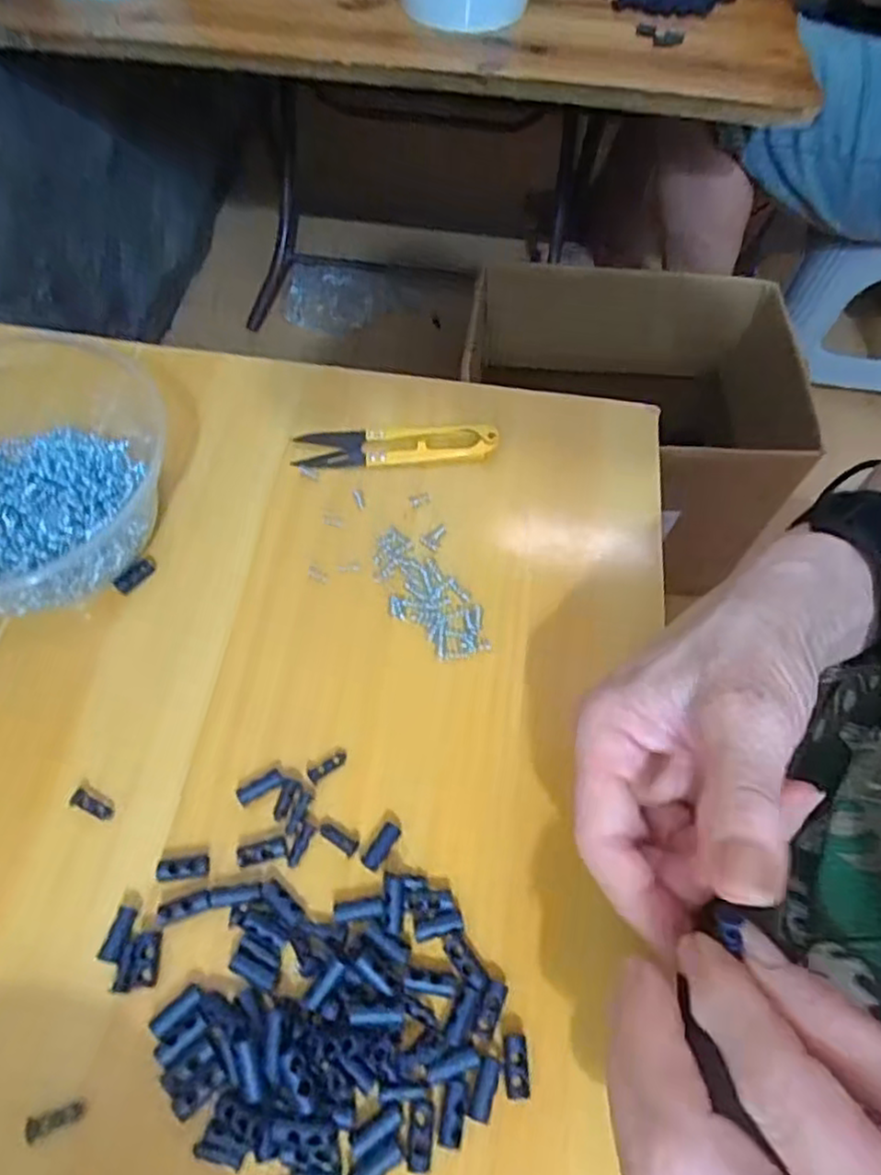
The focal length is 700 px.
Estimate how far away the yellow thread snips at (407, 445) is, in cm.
37.1
